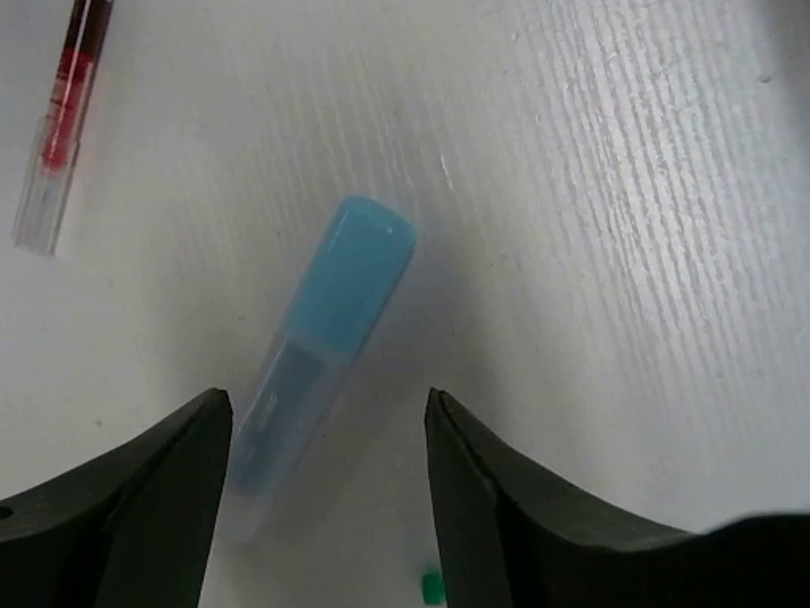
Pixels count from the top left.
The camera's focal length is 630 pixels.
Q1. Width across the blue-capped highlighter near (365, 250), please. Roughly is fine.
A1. Something like 1 inch.

